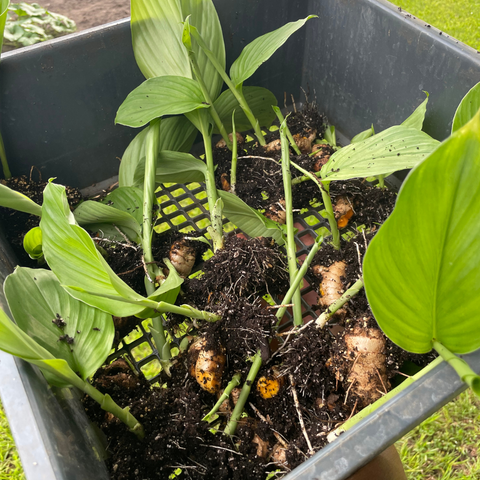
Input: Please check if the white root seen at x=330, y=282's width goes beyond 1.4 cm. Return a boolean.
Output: True
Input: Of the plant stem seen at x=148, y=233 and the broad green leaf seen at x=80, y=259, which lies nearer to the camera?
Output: The broad green leaf
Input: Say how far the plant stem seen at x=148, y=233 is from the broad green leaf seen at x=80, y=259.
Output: 13.5 cm
